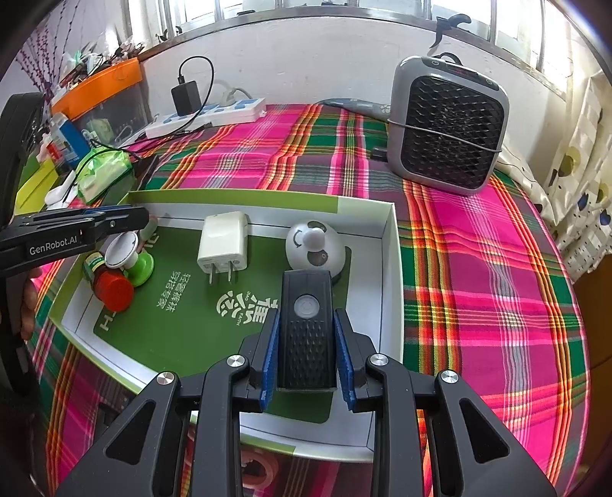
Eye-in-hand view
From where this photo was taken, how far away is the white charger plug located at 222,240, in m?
About 0.149 m.
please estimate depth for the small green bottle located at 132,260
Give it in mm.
About 140 mm.
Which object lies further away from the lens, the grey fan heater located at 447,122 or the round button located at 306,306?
the grey fan heater
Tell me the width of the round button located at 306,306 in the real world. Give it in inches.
It measures about 0.5 in.
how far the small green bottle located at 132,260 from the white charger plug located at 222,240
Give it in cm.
Best guess: 7.5 cm.
